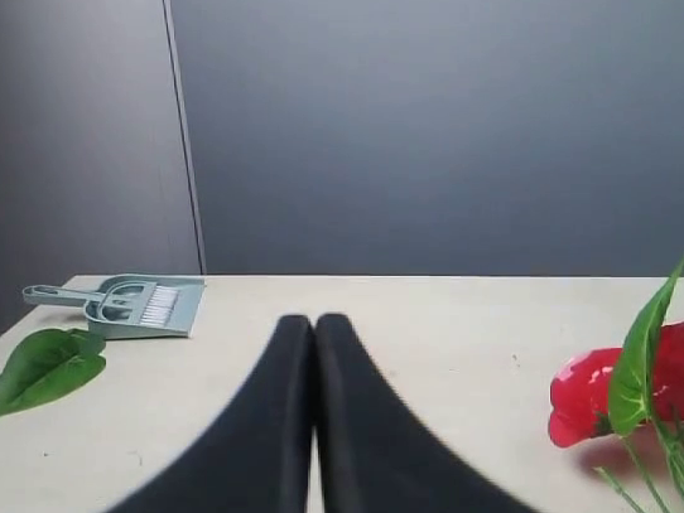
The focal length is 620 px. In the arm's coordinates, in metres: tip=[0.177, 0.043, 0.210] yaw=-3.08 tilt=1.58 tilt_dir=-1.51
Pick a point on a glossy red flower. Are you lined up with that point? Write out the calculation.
Glossy red flower: at (586, 395)
Going straight down, the gripper lands: below the image
Gap right in the image ≈ 0.164 m
Gap up in the image ≈ 0.218 m
Image right, in the arm's axes = (cos(yaw), sin(yaw)) = (cos(-3.08), sin(-3.08)) = (-0.998, -0.062)
Image up, in the arm's axes = (-sin(yaw), cos(yaw)) = (0.062, -0.998)
Move = gap right * image right + gap up * image up = 0.164 * (-0.998, -0.062) + 0.218 * (0.062, -0.998) = (-0.150, -0.228) m
New position = tip + move = (0.177, 0.043) + (-0.150, -0.228) = (0.027, -0.185) m
Length of the move = sqrt((-0.150)^2 + (-0.228)^2) = 0.273 m
Lined up (within 0.02 m)? 0.273 >= 0.02, so no
